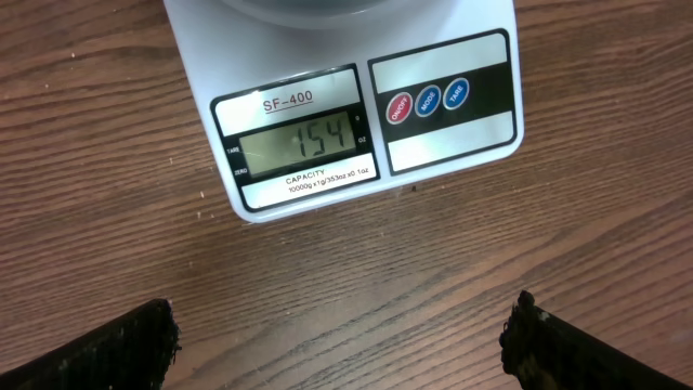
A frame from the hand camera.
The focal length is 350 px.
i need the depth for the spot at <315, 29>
15.3 cm
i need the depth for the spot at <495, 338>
21.4 cm
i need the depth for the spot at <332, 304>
20.0 cm
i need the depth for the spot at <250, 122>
16.0 cm
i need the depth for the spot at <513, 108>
17.4 cm
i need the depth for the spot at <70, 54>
16.5 cm
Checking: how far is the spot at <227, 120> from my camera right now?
15.8 cm
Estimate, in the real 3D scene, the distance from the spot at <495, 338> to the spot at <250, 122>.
18.9 cm
